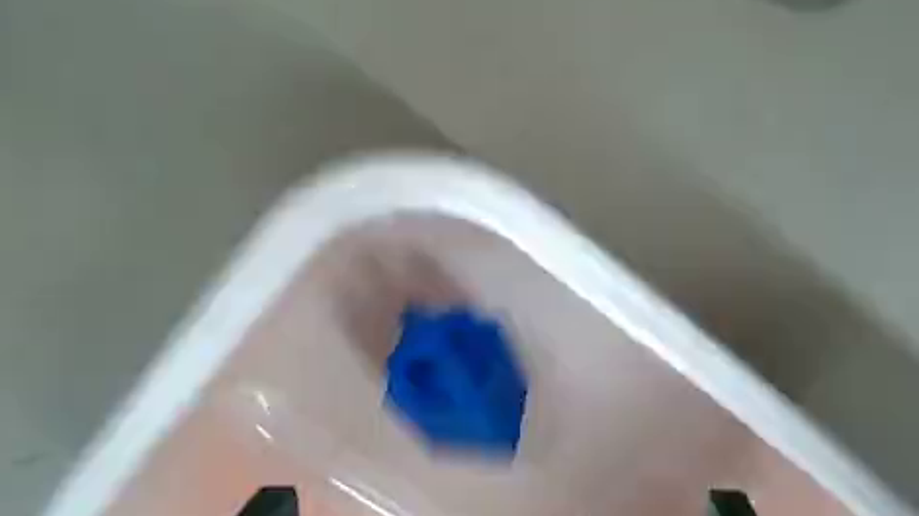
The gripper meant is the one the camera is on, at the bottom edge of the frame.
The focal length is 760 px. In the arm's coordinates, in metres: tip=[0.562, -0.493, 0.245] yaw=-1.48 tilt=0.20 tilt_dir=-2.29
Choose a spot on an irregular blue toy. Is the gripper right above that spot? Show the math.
Irregular blue toy: pixel (454, 376)
Going straight down, the gripper lands at: (474, 243)
Offset right in the picture: about -0.012 m
Offset up in the picture: about -0.053 m
Picture right, in the arm's axes = (cos(yaw), sin(yaw)) = (cos(-1.48), sin(-1.48)) = (0.091, -0.996)
Picture up, in the arm's axes = (-sin(yaw), cos(yaw)) = (0.996, 0.091)
Move = offset right * picture right + offset up * picture up = -0.012 * (0.091, -0.996) + (-0.053) * (0.996, 0.091) = (-0.054, 0.007) m
Target = tip + move = (0.562, -0.493) + (-0.054, 0.007) = (0.508, -0.486) m
Distance to move = sqrt((-0.054)^2 + 0.007^2) = 0.054 m
Lined up (within 0.02 m)? 0.054 >= 0.02, so no
